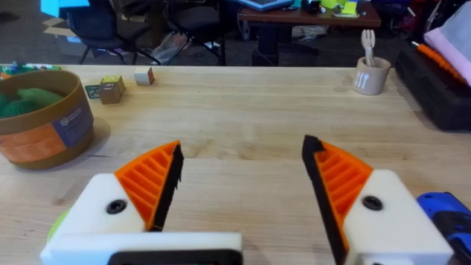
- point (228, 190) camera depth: 36.1 cm
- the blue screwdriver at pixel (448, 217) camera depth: 28.8 cm
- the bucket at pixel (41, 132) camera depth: 36.1 cm
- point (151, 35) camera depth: 247.2 cm
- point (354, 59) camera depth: 243.5 cm
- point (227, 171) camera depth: 38.6 cm
